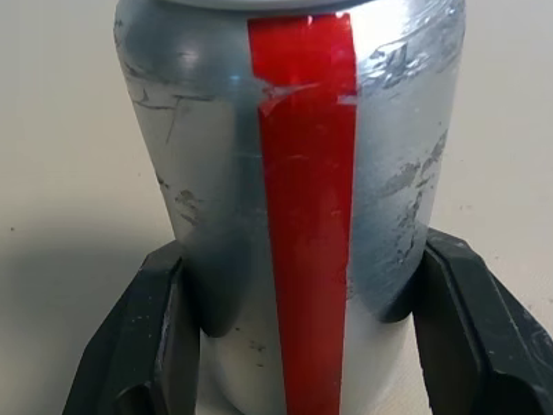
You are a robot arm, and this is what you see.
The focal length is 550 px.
Q: What distance is the point at x=355, y=144 from the camera at?
A: 3in
Q: Determine the distance from the bottle seen at x=293, y=173 to the point at x=362, y=378.
A) 2in
B) 4in
C) 1in
A: A
Q: Along the viewing direction, how far away is the bottle seen at x=293, y=173?
A) 3in
B) 2in
A: A
Q: Is the camera closer to the point at x=362, y=378 than to the point at x=145, y=348?
A) No
B) Yes
A: A
Q: How far does the point at x=247, y=130 sit from the point at x=13, y=411?
A) 2in
B) 4in
C) 9in
A: B
Q: From the camera's viewpoint, is the point at x=13, y=411 closer in than the point at x=247, y=130?
A) Yes
B) No
A: B
